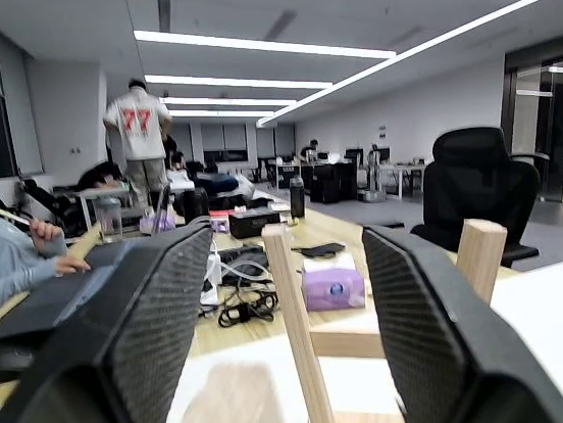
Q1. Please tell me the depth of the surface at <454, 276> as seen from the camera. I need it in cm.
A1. 6.3 centimeters

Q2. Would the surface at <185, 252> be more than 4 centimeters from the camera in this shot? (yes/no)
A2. yes

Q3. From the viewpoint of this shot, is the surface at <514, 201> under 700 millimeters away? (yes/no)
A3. no

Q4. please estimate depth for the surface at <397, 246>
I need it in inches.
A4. 2.9 inches

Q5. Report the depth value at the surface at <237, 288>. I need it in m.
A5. 0.704 meters

